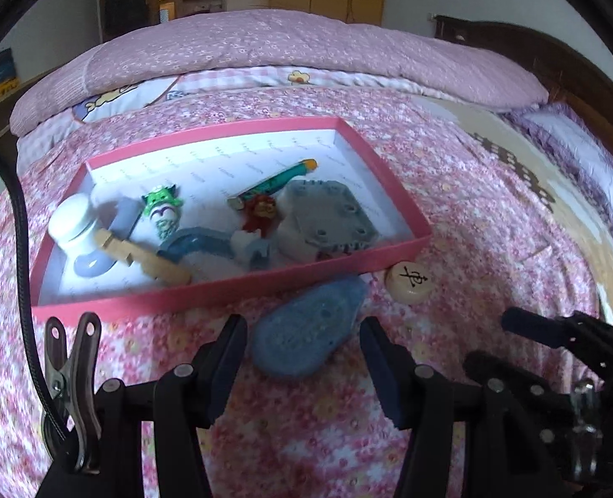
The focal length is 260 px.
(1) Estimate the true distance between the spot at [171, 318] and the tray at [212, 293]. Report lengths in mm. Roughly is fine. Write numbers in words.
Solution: Thirty-five millimetres.
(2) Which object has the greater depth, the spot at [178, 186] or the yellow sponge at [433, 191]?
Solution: Not visible.
